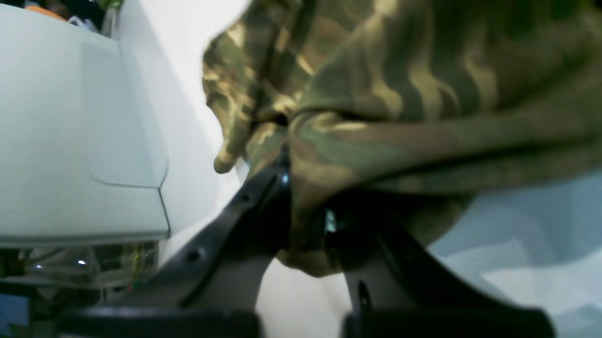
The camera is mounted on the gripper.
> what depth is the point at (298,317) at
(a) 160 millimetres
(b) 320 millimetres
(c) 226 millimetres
c
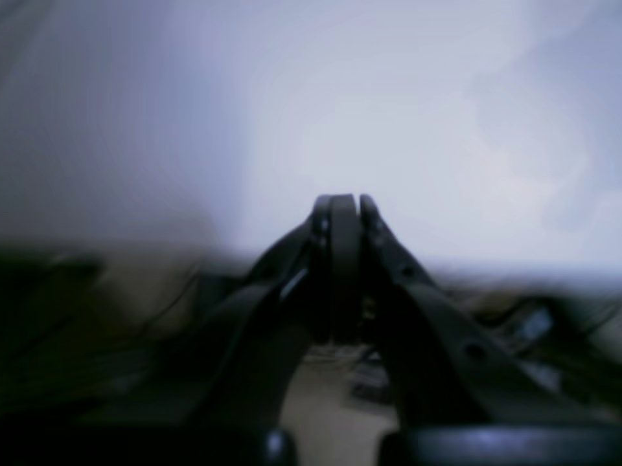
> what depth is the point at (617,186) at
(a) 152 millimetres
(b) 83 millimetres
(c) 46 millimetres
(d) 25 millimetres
a
